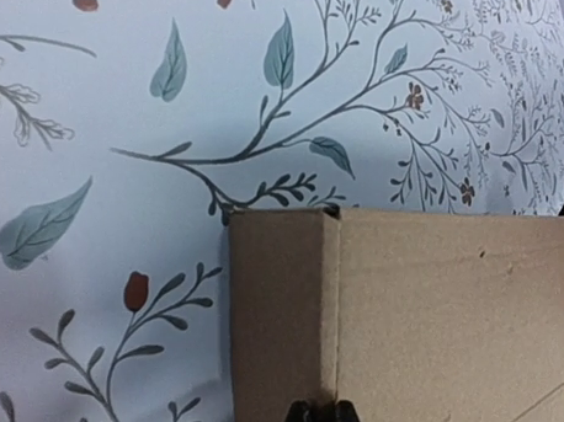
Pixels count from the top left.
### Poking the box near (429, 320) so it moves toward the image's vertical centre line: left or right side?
right

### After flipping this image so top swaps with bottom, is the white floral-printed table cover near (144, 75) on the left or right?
left

